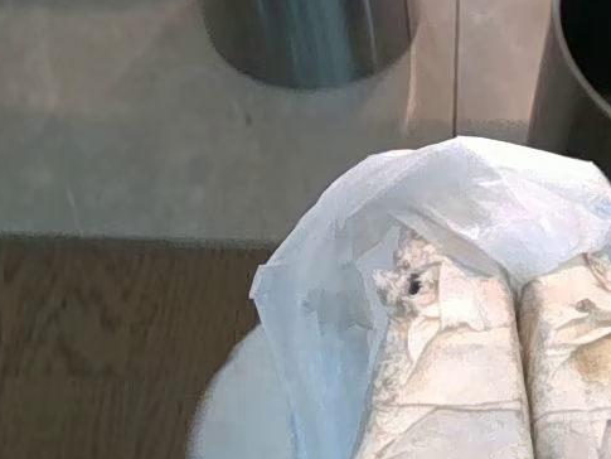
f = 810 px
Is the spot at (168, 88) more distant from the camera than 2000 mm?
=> no
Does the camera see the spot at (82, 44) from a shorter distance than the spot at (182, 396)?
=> no
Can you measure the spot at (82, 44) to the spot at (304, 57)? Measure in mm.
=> 268 mm
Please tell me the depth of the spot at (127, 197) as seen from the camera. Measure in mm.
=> 852 mm
